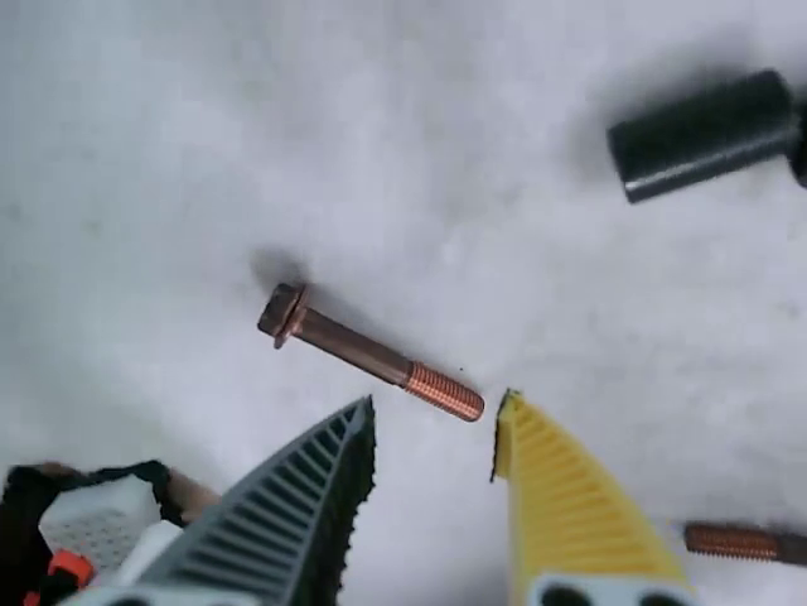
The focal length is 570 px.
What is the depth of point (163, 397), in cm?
20.6
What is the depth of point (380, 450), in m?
0.204
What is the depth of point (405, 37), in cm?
13.1
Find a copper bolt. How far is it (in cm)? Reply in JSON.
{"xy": [713, 539], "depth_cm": 19.8}
